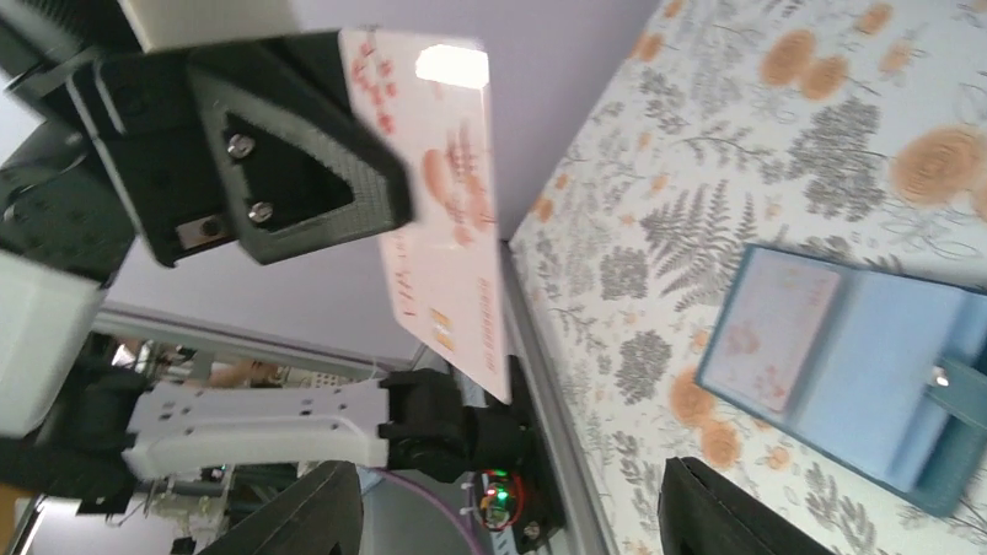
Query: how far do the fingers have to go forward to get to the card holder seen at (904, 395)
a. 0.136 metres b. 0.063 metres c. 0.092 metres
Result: a. 0.136 metres
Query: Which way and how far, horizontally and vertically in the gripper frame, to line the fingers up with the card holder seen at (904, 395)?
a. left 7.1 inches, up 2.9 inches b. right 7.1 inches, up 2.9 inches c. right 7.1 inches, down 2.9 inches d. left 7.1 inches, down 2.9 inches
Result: c. right 7.1 inches, down 2.9 inches
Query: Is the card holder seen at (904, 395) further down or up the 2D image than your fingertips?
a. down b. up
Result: b. up
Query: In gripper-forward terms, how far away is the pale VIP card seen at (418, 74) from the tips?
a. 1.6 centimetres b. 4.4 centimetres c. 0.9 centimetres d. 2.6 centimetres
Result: b. 4.4 centimetres
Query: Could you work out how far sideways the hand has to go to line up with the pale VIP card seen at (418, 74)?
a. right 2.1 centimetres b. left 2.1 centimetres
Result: b. left 2.1 centimetres
